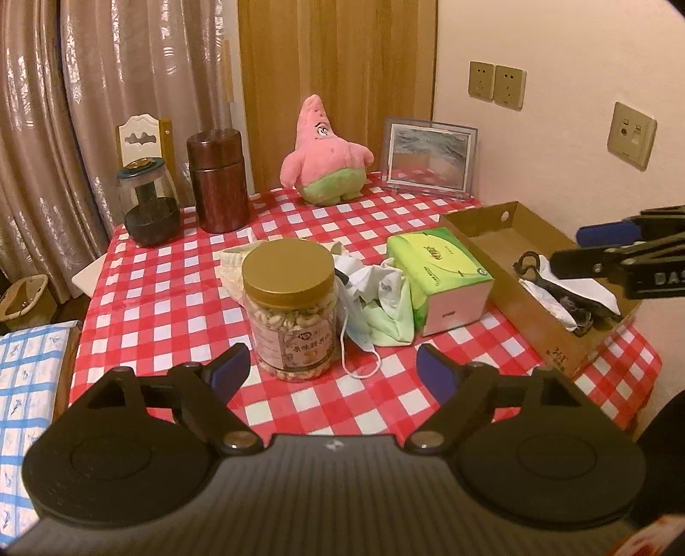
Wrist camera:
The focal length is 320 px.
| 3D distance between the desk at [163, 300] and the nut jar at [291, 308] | 292 mm |
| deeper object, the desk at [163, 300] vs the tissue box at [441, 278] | the desk |
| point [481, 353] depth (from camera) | 376 mm |
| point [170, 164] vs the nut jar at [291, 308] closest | the nut jar at [291, 308] |
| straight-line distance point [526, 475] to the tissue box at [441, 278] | 339 mm |
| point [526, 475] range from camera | 42 mm |
